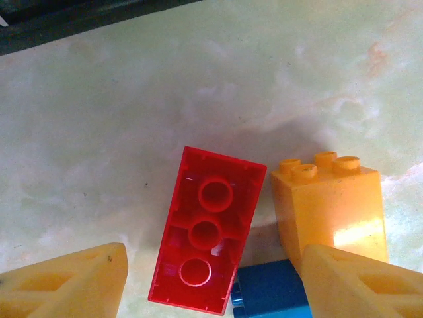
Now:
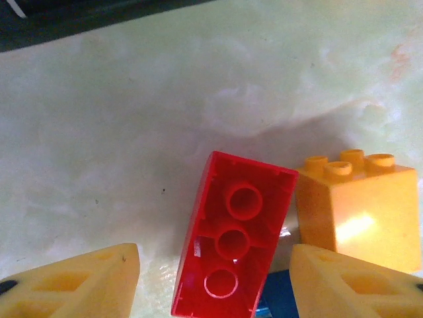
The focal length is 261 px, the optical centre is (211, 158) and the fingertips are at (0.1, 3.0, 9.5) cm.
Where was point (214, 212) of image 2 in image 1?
[187, 204]
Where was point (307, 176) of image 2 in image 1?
[278, 178]
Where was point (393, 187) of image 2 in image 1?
[357, 189]
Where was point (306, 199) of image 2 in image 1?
[278, 199]
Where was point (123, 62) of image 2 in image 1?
[107, 64]
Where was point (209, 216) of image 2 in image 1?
[182, 207]
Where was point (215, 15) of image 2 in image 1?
[193, 17]
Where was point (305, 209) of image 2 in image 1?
[278, 207]
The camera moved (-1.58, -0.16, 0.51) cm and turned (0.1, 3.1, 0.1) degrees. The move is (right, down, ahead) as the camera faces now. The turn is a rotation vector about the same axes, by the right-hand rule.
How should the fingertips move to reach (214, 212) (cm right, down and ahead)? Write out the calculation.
Same point in image 1: (187, 204)
Lens distortion: small
Corrected for the turn = (187, 204) rotated by (-0.1, -3.1, -0.1) degrees = (173, 205)
Shift in x = 173 - 214 = -41 px
Pixels from centre = 173 - 211 = -38 px
Depth = (focal length * move right - pixels from centre * move ahead) / shift = (261 * (-1.58) - (-38) * 0.51) / (-41) = (-412.38 - (-19.38)) / (-41) = -393 / (-41) = 9.6 cm
Right of the camera = (x - centre x) * depth / focal length = (214 - 211) * 9.6 / 261 = 0.1 cm
Down from the camera = (y - centre y) * depth / focal length = (212 - 158) * 9.6 / 261 = 2.0 cm
Offset = (right, down, depth) - fingertips = (0.1, 2.0, 9.6) - (0.1, 3.0, 9.5) = (0.0, -1.0, 0.1) cm
Would closing now pinch that exact spot? maybe
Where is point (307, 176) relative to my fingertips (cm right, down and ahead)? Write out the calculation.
Same point in image 1: (278, 178)
Lens distortion: small
Corrected for the turn = (278, 178) rotated by (-0.1, -3.1, -0.1) degrees = (263, 178)
Shift in x = 263 - 307 = -44 px
Pixels from centre = 263 - 211 = 52 px
Depth = (focal length * move right - pixels from centre * move ahead) / shift = (261 * (-1.58) - 52 * 0.51) / (-44) = (-412.38 - 26.52) / (-44) = -438.9 / (-44) = 10.0 cm
Right of the camera = (x - centre x) * depth / focal length = (307 - 211) * 10.0 / 261 = 3.7 cm
Down from the camera = (y - centre y) * depth / focal length = (176 - 158) * 10.0 / 261 = 0.7 cm
Offset = (right, down, depth) - fingertips = (3.7, 0.7, 10.0) - (0.1, 3.0, 9.5) = (3.6, -2.3, 0.5) cm
Would closing now pinch that exact spot? no
